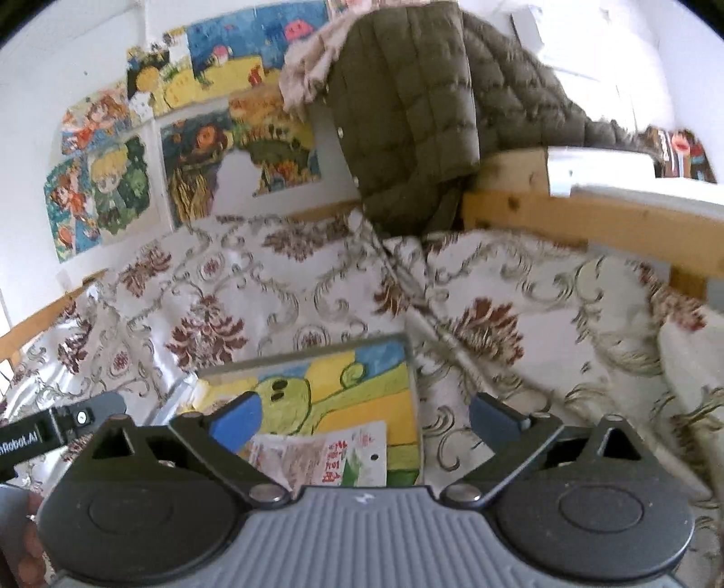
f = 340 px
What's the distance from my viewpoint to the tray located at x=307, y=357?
48.6 centimetres
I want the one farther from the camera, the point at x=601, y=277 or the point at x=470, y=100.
the point at x=470, y=100
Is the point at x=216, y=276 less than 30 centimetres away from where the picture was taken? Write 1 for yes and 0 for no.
0
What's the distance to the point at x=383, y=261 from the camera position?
68.6 centimetres
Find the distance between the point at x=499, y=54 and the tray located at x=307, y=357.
81.5 centimetres
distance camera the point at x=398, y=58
57.0 centimetres
